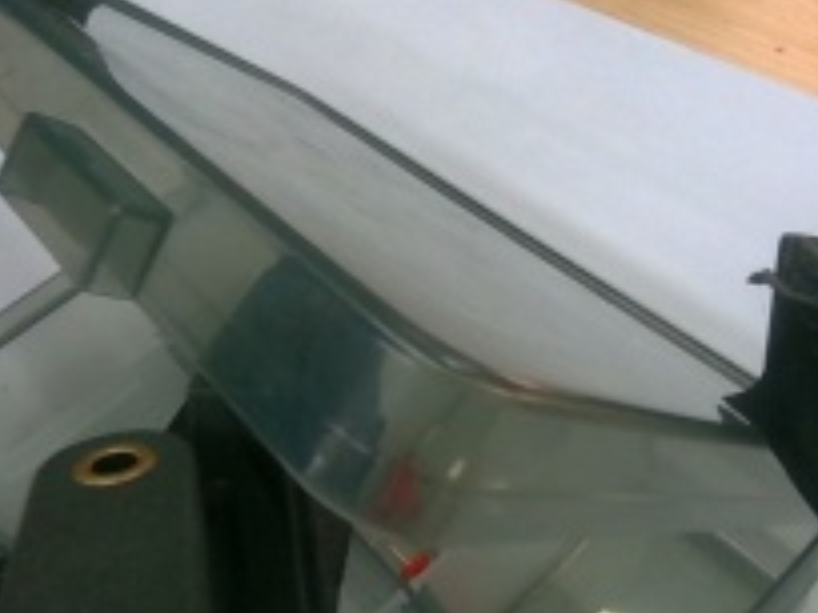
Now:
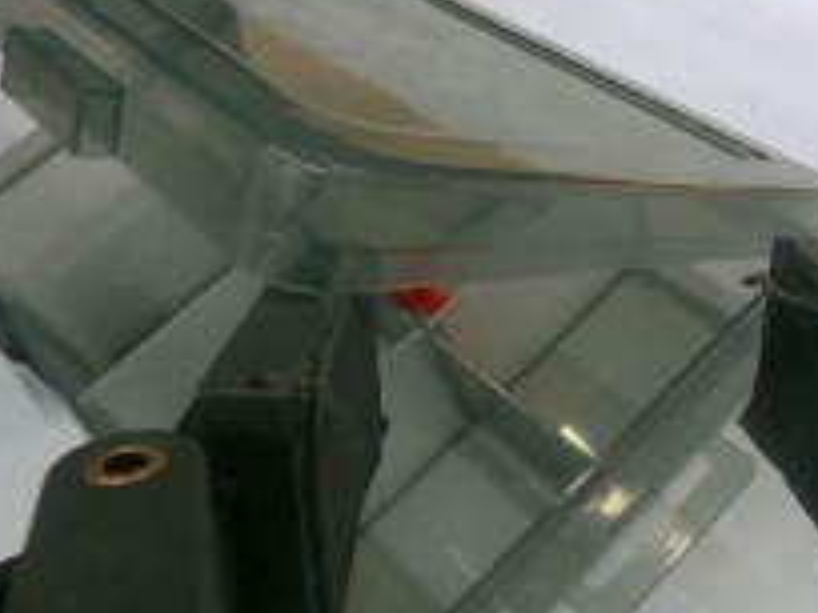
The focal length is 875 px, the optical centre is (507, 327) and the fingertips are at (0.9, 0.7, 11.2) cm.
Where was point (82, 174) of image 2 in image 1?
[51, 353]
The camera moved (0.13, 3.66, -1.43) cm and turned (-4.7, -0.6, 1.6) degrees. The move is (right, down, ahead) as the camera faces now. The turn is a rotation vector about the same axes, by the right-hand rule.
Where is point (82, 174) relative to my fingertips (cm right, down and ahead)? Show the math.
Match in image 1: (51, 353)
Lens distortion: small
Without the rotation = (51, 353) rotated by (4.7, 0.6, -1.6) degrees = (62, 294)
Parallax in y = 294 − 174 = 120 px
Pixels from centre = 294 − 327 = -33 px
Depth = (focal length × move down − pixels from centre × move ahead) / parallax = (875 × 3.66 − (-33) × (-1.43)) / 120 = (3202.5 − 47.19) / 120 = 3155.31 / 120 = 26.3 cm
Right of the camera = (x − centre x) × depth / focal length = (82 − 507) × 26.3 / 875 = -12.8 cm
Down from the camera = (y − centre y) × depth / focal length = (174 − 327) × 26.3 / 875 = -4.6 cm
From the fingertips = (right, down, depth) − fingertips = (-12.8, -4.6, 26.3) − (0.9, 0.7, 11.2) = (-13.7, -5.3, 15.1) cm
Between the fingers? no
